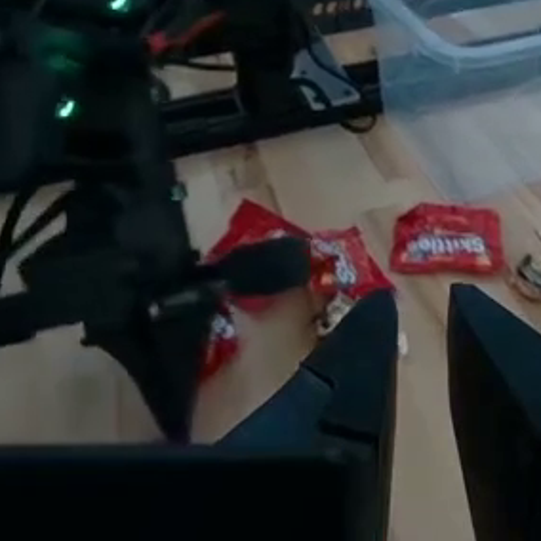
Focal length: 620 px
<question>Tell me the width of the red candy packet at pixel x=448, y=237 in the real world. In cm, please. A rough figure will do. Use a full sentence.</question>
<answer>To grasp the red candy packet at pixel x=448, y=237, the gripper must open about 8 cm.</answer>
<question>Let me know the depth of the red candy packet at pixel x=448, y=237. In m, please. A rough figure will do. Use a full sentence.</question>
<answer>Relative to the camera, the red candy packet at pixel x=448, y=237 sits at a depth of 0.47 m.</answer>
